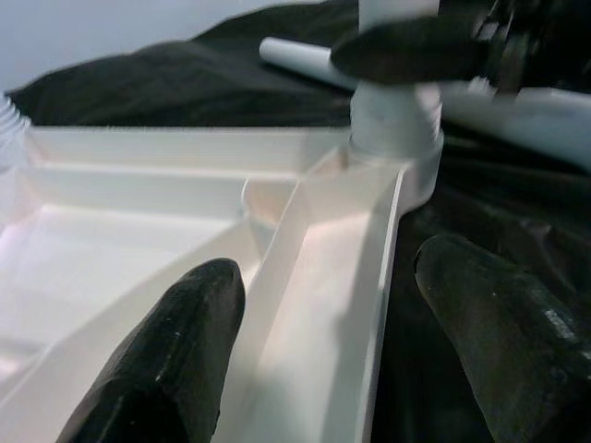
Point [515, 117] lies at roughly 22.3cm from the camera.
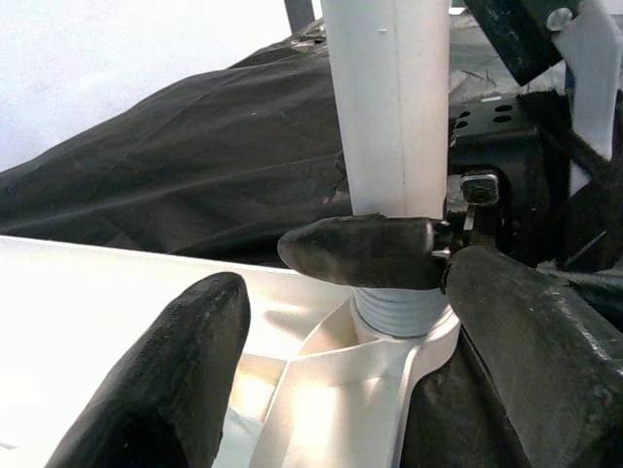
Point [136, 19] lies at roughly 52.4cm from the camera.
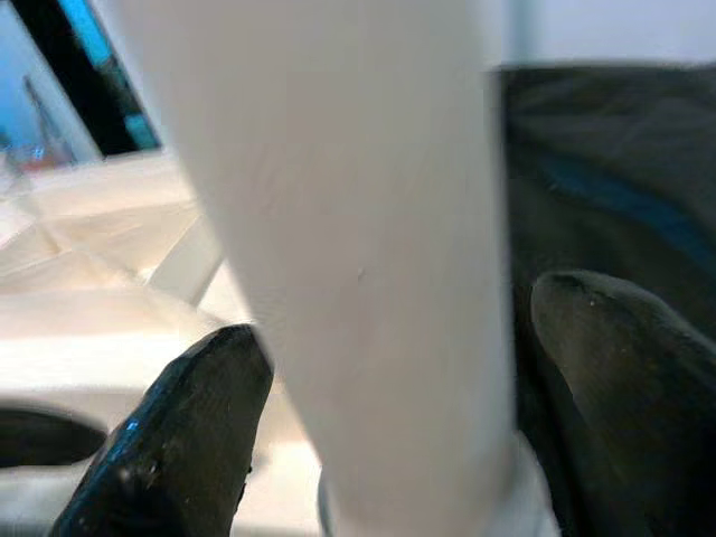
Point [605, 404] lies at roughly 7.5cm from the camera.
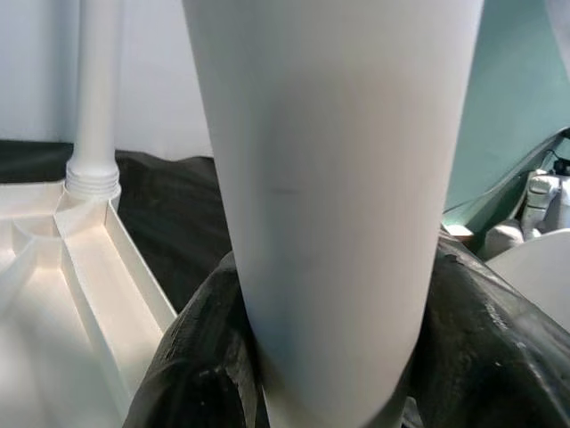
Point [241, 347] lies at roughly 6.0cm from the camera.
